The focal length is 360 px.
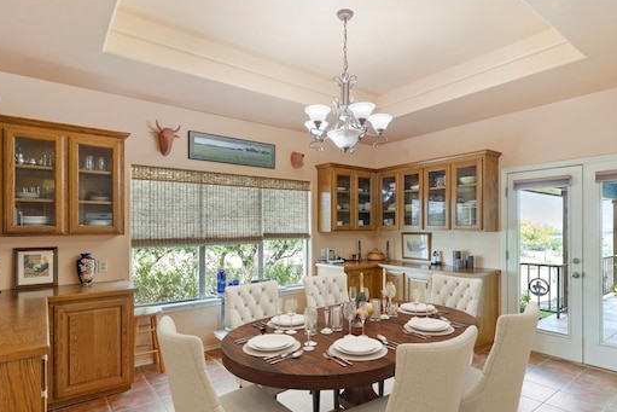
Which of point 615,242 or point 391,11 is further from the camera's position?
point 615,242

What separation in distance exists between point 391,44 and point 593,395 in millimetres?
3425

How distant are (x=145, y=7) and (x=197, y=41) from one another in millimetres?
483

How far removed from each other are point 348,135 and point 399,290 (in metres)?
2.78

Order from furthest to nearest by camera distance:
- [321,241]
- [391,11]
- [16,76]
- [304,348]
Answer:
[321,241]
[16,76]
[391,11]
[304,348]

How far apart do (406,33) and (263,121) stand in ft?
6.82

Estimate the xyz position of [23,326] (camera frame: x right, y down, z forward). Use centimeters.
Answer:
(-155, 66, 205)

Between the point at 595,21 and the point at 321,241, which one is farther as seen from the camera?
the point at 321,241

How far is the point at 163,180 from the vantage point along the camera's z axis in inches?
157

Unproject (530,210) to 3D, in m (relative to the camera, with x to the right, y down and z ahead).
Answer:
(2.52, 0.06, 3.98)

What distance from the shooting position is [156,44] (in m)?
3.04

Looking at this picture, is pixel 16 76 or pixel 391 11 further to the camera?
pixel 16 76

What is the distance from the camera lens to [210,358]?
12.7ft

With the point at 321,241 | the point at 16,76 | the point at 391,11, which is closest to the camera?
the point at 391,11

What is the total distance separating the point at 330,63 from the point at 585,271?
3283 mm

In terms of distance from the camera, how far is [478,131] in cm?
445

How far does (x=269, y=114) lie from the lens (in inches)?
167

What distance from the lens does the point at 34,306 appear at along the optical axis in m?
2.57

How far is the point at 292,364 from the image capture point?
1739mm

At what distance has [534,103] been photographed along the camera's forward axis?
3787 mm

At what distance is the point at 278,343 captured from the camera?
1929mm

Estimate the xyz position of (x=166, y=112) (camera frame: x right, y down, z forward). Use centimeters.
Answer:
(-151, -98, 404)

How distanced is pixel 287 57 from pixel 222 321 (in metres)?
2.94
